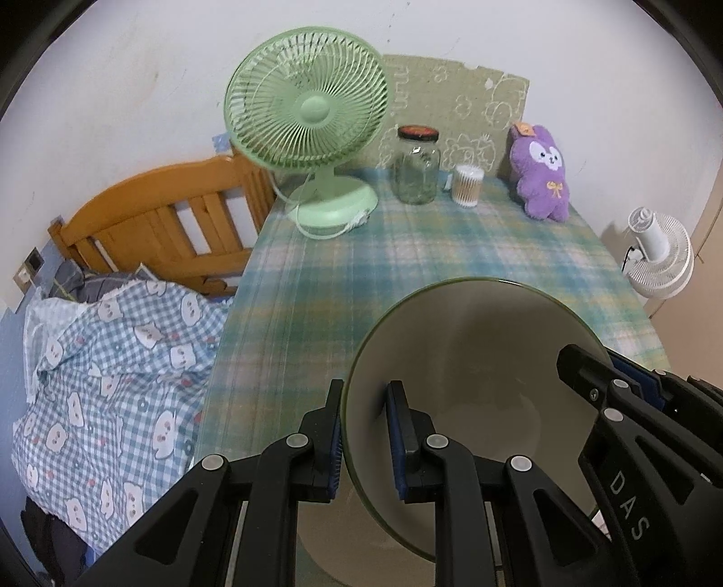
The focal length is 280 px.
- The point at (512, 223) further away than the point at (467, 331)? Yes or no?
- Yes.
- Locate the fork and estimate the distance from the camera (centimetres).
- Not in this picture.
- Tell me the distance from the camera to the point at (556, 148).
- 41.1 centimetres.
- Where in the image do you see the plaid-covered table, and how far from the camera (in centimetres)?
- (407, 253), 39.4 centimetres
